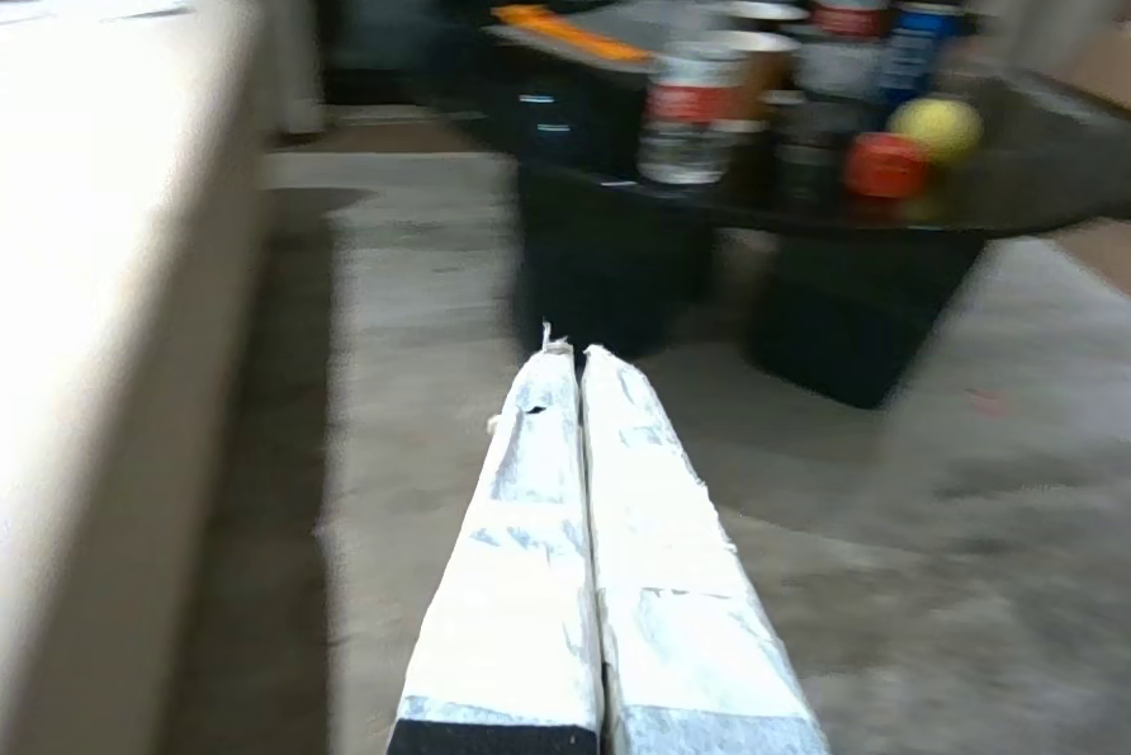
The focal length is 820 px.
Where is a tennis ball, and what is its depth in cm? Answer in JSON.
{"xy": [938, 121], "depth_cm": 85.5}
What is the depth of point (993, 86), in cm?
106.9
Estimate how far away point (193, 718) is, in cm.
81.2
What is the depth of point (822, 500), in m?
1.10
